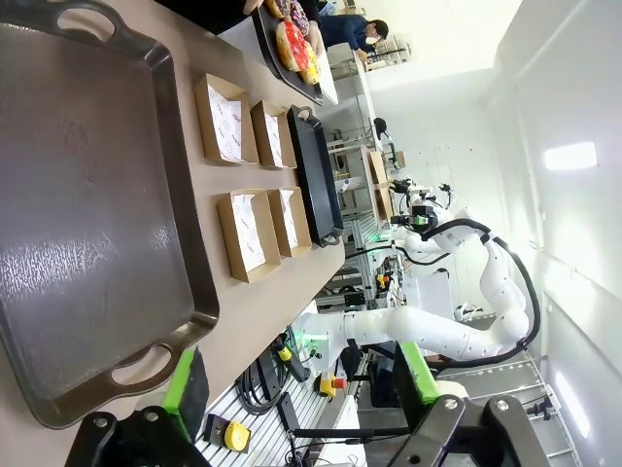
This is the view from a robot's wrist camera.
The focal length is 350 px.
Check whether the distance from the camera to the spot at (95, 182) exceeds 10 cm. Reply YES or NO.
YES
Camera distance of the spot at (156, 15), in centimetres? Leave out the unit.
42.2
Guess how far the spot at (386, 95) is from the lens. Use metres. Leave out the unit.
4.224
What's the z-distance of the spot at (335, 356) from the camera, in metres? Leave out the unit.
1.123
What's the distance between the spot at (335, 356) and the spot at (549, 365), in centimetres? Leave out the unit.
369.2
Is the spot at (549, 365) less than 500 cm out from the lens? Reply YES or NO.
YES
